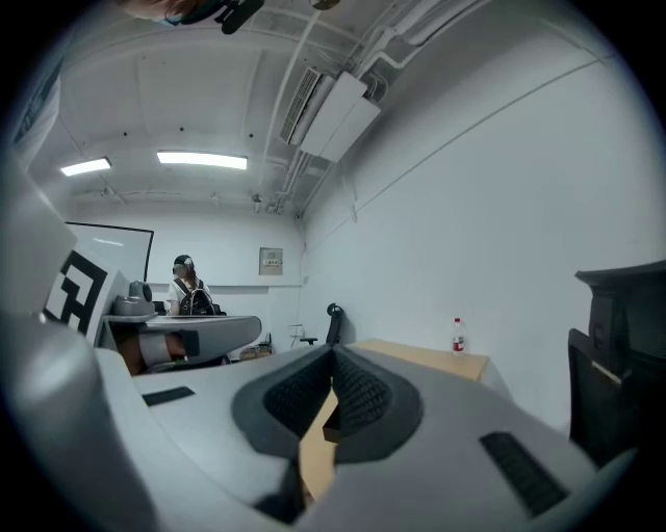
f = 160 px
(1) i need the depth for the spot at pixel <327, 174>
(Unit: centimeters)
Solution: About 239.7 centimeters from the camera.
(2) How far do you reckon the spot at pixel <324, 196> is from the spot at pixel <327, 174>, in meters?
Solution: ~0.403 meters
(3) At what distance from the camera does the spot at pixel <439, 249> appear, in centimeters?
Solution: Somewhere near 95.7 centimeters.
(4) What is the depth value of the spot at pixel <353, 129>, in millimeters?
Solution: 1410 millimeters.
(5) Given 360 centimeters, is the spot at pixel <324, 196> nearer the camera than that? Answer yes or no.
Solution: Yes
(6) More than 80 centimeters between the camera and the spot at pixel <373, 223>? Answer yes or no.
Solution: Yes
